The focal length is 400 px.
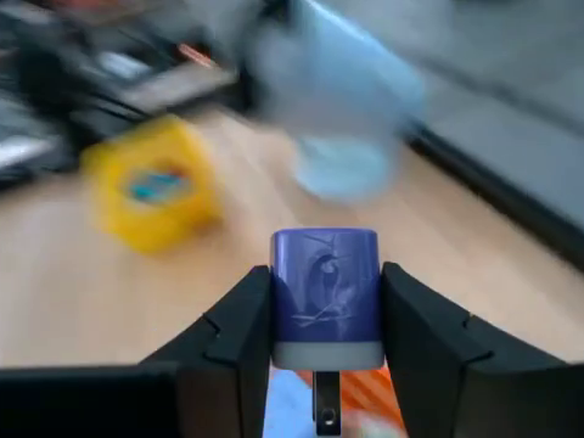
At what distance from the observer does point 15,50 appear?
486mm

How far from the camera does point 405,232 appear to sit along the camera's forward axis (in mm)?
337

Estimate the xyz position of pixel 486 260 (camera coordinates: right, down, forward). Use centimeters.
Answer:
(14.7, 3.2, 29.7)

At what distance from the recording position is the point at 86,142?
573 millimetres

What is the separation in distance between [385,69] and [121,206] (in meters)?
0.30

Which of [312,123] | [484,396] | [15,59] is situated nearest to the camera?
[484,396]

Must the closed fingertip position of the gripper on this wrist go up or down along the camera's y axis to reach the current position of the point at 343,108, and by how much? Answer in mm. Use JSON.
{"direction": "up", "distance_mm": 104}

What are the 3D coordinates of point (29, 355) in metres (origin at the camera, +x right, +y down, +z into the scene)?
(-0.223, 0.117, 0.333)

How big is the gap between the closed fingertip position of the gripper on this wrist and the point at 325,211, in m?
0.27

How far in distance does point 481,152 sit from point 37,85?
0.54m

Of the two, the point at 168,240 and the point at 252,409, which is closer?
the point at 252,409

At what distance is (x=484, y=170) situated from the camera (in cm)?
34.4

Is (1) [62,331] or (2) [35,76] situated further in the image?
(2) [35,76]

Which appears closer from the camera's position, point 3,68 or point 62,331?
point 62,331

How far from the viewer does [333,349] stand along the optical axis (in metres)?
0.09

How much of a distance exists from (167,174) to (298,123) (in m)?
0.21

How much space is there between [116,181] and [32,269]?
128mm

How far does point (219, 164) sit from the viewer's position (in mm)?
490

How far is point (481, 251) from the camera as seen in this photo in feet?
1.00

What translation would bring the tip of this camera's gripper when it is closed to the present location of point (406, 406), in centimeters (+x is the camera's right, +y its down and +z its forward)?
(1.4, 2.2, -2.7)

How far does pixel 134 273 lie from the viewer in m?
0.38

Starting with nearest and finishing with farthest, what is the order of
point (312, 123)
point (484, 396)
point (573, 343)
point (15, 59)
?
point (484, 396), point (573, 343), point (312, 123), point (15, 59)

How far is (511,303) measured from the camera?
0.876 feet

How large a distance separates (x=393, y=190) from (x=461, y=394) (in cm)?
33.2

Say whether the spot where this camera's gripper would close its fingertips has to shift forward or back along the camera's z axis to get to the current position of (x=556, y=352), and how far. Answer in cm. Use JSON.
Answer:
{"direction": "forward", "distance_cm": 12.8}

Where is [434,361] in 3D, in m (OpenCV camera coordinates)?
(0.025, 0.025, 0.069)

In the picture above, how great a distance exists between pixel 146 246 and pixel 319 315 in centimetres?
32.6
